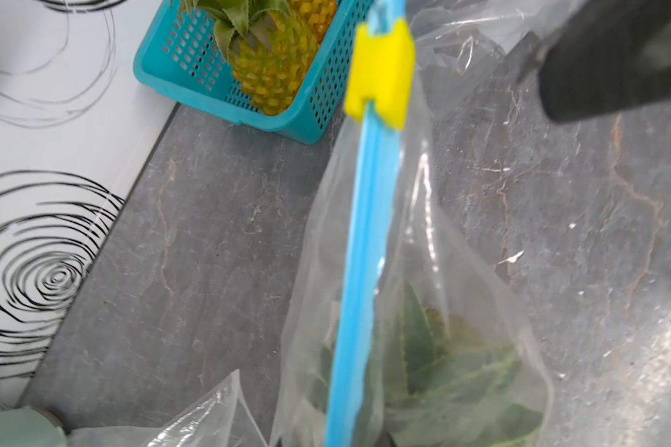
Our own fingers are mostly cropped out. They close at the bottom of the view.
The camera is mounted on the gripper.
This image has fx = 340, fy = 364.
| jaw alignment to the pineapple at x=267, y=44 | Left: 59mm, up: 109mm |
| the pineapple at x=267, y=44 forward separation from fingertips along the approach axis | 293mm |
